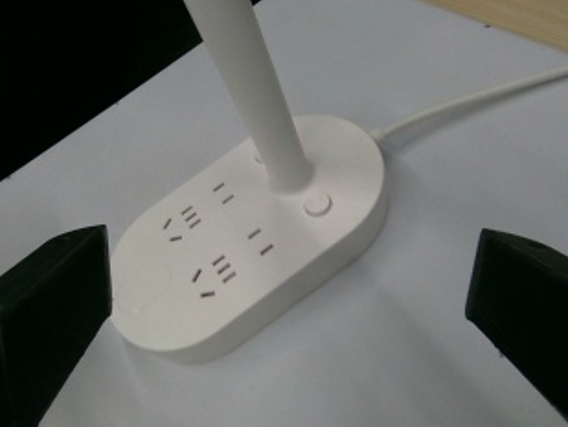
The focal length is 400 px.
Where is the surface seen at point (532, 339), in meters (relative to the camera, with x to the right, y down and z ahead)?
(0.048, 0.024, 0.081)

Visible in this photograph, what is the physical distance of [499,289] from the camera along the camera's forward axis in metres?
0.088

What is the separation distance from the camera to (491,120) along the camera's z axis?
10.05 inches

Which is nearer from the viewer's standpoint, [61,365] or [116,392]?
[61,365]

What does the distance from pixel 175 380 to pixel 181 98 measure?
0.245 metres

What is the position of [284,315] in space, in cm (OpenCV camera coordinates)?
(0.0, 5.6, 22.2)

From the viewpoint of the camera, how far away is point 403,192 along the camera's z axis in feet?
0.802

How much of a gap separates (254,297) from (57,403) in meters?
0.145

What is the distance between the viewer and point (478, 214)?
0.735 feet

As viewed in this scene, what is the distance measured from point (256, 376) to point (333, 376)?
4.0 cm

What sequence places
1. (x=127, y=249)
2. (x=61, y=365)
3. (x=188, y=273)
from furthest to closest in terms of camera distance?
(x=127, y=249), (x=188, y=273), (x=61, y=365)

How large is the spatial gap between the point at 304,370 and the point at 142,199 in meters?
0.180

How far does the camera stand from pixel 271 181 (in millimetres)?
225

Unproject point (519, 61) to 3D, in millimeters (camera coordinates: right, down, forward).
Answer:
(153, -100, 275)

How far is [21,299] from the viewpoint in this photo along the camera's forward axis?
0.060 meters

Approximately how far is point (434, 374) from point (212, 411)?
11.1cm

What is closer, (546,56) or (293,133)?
(293,133)

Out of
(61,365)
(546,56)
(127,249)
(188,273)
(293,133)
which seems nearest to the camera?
(61,365)

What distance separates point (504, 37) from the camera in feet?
0.952

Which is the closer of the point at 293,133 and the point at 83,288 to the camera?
the point at 83,288

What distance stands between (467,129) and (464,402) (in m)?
0.157

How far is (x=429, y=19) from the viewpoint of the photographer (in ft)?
1.060

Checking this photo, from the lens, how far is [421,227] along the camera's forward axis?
22.9 cm
